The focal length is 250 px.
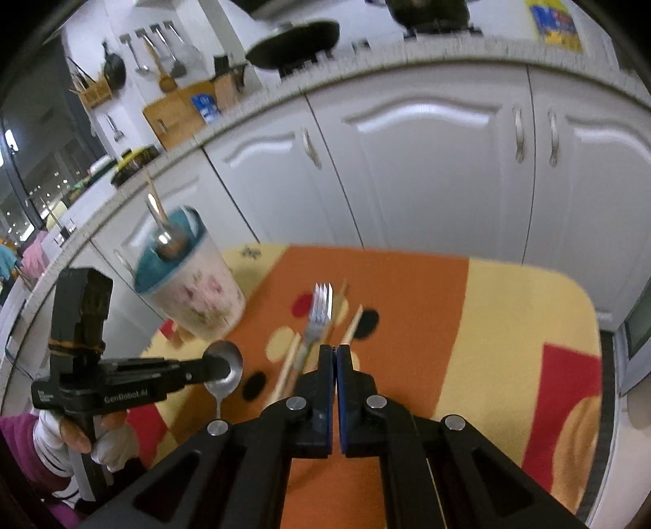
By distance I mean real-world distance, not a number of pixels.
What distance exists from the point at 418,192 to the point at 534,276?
357 mm

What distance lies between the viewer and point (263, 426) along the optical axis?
6.8 cm

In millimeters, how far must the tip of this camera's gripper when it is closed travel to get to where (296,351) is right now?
124

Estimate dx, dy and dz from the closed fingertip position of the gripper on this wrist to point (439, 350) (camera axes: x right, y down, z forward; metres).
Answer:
(0.093, 0.016, 0.065)

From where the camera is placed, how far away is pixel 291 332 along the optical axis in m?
0.268

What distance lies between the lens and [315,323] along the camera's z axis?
0.854ft

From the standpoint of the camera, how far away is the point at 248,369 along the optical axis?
252mm

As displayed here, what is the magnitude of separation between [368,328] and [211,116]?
113.6 centimetres

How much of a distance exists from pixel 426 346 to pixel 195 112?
4.038 ft

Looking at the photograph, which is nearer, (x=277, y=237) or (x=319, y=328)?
(x=319, y=328)

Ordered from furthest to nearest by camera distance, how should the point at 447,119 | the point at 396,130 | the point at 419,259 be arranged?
the point at 396,130
the point at 447,119
the point at 419,259

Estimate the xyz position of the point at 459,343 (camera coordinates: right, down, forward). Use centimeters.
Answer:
(11.2, 4.7, 19.1)

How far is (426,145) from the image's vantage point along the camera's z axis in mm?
399

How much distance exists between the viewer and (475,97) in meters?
0.273

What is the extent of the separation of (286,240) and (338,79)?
594 mm

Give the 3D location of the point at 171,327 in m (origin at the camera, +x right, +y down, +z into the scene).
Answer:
(-0.265, 0.065, 0.362)

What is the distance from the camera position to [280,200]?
72.1 cm

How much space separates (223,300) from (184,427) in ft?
0.531

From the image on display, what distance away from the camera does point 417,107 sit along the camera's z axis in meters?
0.347

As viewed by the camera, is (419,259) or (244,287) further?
(244,287)

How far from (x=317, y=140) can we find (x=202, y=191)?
44.7cm

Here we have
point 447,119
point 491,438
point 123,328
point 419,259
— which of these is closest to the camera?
point 491,438

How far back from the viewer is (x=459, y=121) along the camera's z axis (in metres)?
0.326

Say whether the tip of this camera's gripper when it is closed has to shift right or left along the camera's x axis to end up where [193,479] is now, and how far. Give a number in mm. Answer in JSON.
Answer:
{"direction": "left", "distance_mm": 36}

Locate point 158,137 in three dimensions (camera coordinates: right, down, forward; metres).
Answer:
(-0.702, -0.626, 0.716)

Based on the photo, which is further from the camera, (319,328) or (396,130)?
(396,130)

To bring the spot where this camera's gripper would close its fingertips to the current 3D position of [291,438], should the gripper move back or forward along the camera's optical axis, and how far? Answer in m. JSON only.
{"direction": "back", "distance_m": 0.060}
